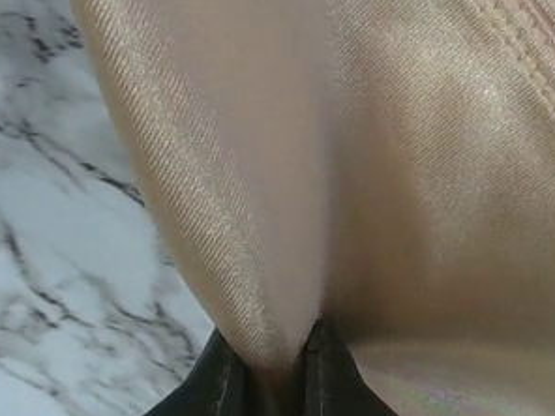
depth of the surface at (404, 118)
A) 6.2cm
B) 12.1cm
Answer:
B)
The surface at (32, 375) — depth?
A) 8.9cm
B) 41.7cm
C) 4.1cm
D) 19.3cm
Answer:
D)
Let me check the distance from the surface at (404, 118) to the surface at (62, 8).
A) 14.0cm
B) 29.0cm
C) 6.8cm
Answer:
C)
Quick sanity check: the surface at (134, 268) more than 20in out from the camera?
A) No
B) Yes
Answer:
A)
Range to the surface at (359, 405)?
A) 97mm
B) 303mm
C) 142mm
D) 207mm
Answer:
A)
